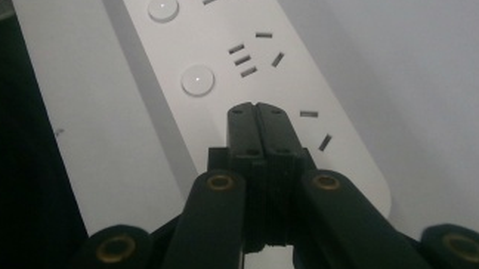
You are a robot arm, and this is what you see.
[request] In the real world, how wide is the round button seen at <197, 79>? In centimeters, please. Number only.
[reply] 1.4
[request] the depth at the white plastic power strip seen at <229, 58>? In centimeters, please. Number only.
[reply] 14.7
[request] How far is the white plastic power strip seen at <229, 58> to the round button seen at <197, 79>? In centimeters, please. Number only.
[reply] 1.8
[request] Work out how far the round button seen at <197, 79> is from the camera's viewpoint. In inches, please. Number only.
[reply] 5.7
